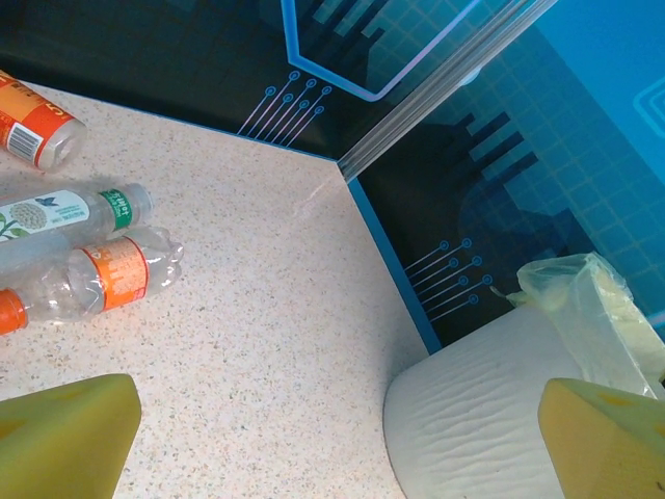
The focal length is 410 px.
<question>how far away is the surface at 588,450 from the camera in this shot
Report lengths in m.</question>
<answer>0.075 metres</answer>
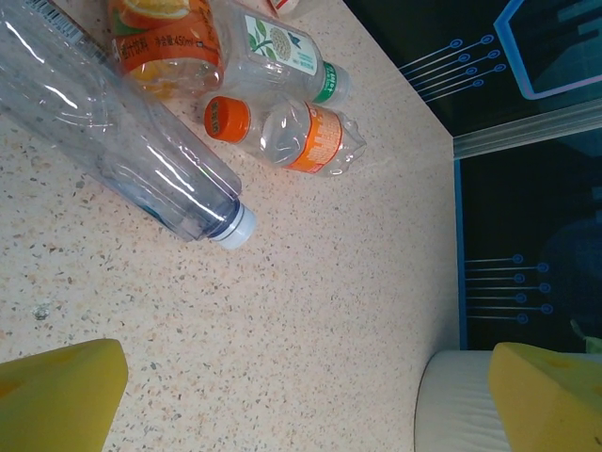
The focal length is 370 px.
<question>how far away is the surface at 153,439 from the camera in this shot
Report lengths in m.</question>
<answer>0.222 metres</answer>
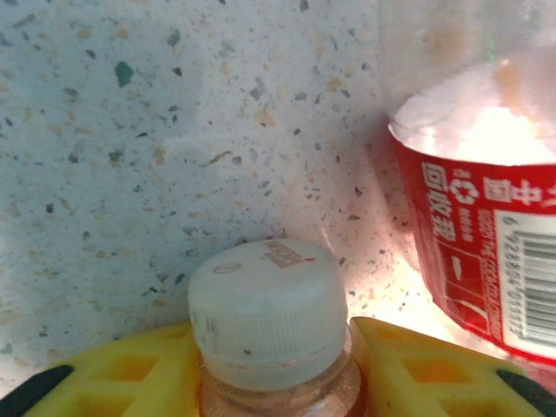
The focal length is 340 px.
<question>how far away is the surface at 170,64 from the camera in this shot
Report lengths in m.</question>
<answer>0.066 metres</answer>
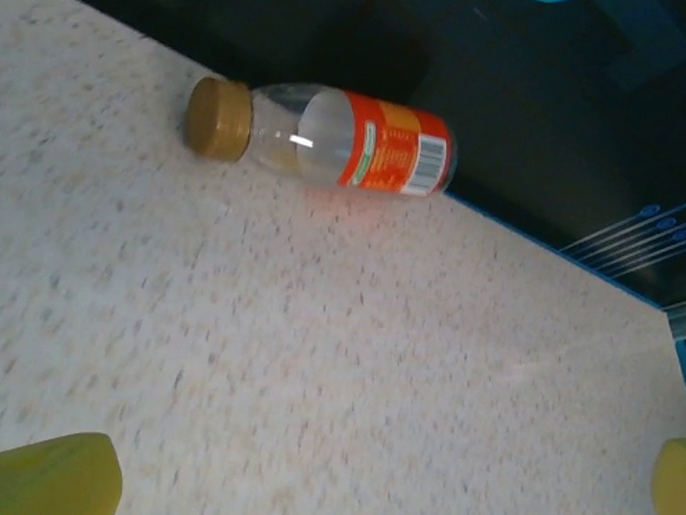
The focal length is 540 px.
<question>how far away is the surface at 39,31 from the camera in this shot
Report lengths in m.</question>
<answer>0.256 metres</answer>
